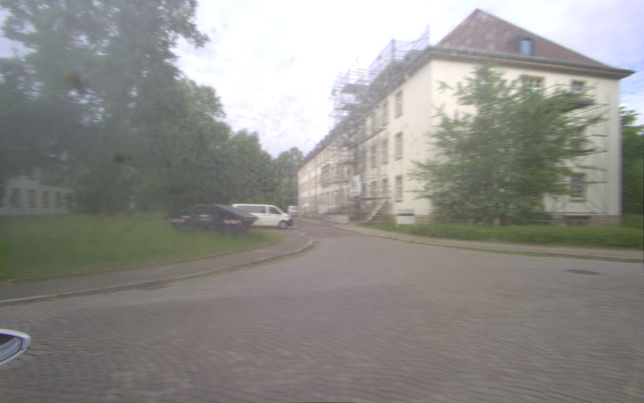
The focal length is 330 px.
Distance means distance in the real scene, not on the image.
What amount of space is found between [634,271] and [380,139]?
25.1 meters

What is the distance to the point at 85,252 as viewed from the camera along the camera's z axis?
8.79 meters

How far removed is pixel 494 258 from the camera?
11.1 meters

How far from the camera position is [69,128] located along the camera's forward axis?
24479 mm

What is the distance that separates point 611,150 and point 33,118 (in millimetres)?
44007

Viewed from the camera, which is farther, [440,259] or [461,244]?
[461,244]

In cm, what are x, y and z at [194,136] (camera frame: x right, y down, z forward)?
(-1516, -808, 3887)

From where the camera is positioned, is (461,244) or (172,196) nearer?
(461,244)

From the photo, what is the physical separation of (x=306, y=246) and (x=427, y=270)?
22.0 ft

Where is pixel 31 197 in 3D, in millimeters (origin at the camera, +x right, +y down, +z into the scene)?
(-37239, -1227, 42170)

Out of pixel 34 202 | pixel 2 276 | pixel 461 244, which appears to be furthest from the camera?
pixel 34 202

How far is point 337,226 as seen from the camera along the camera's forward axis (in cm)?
3066

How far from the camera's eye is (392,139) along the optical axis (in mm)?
29469

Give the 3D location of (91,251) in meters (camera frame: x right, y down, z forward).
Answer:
(-6.28, 1.14, 8.96)

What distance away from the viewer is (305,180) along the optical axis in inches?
3066

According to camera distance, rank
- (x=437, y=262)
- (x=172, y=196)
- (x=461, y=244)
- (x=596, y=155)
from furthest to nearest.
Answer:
1. (x=172, y=196)
2. (x=596, y=155)
3. (x=461, y=244)
4. (x=437, y=262)

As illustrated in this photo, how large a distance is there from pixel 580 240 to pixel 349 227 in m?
17.3

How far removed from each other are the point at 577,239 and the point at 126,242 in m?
16.6

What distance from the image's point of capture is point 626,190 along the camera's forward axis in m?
32.1

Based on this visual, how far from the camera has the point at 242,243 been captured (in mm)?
12666

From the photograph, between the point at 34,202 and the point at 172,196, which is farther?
the point at 34,202

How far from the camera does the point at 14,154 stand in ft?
72.0

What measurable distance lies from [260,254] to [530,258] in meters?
9.29
